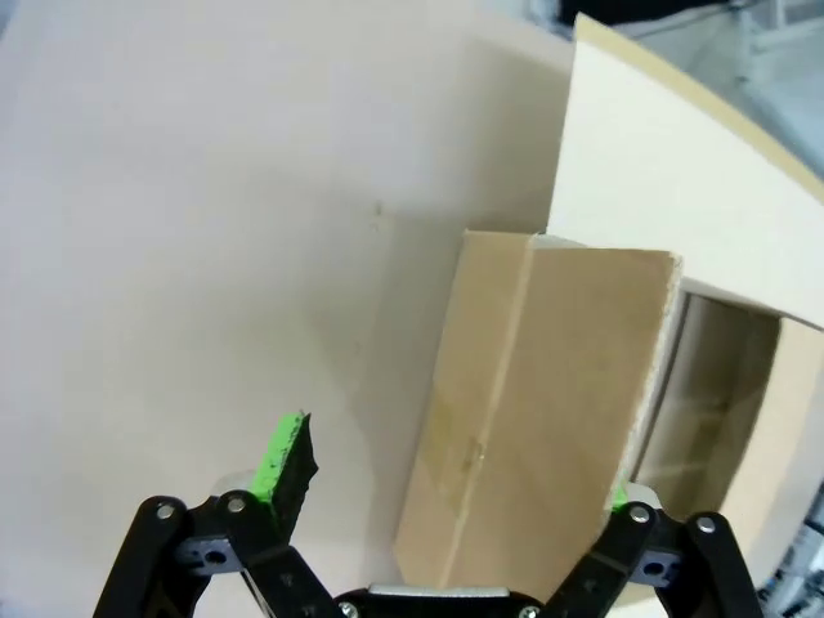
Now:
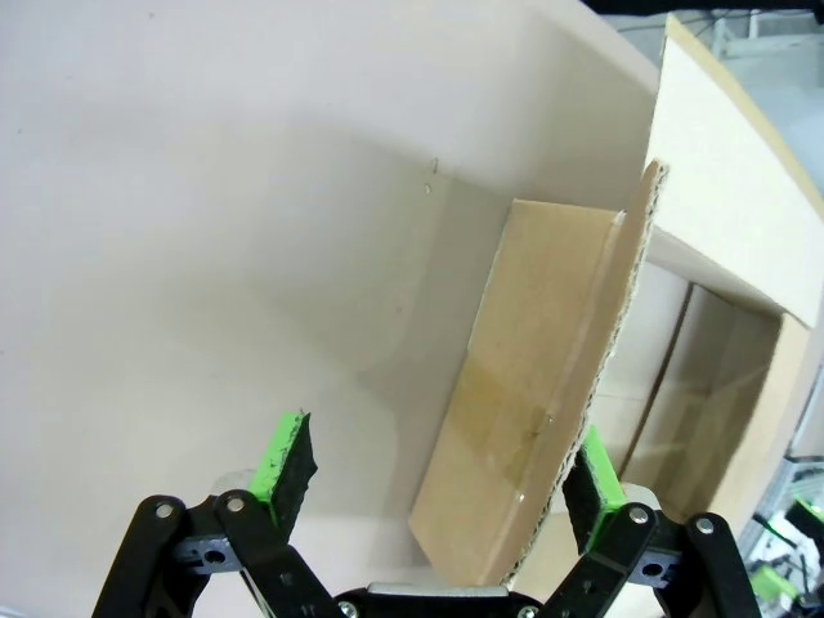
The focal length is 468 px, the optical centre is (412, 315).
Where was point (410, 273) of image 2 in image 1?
[364, 311]
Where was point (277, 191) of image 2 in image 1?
[233, 246]
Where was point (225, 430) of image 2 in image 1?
[209, 458]
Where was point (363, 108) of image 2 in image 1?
[304, 162]
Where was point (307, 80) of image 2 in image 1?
[250, 143]
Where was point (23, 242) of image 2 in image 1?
[33, 301]
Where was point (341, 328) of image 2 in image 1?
[303, 365]
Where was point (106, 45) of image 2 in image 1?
[81, 133]
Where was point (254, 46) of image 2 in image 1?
[201, 120]
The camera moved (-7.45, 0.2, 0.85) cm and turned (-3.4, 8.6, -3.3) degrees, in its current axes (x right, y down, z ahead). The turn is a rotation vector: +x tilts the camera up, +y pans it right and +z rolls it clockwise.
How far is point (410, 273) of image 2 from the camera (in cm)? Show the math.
In image 1: (364, 311)
Lens distortion: small
Corrected for the turn = (364, 311) rotated by (3.4, -8.6, 3.3) degrees = (292, 278)
Disparity in x = 292 - 410 = -118 px
Pixels from centre = 292 - 412 = -120 px
Depth = (focal length * move right - pixels from centre * move ahead) / disparity = (468 * (-7.45) - (-120) * 0.85) / (-118) = (-3486.6 - (-102)) / (-118) = -3384.6 / (-118) = 28.7 cm
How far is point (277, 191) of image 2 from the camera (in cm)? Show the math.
In image 1: (233, 246)
Lens distortion: too large to triangulate
Depth by eye ~ 24.7 cm
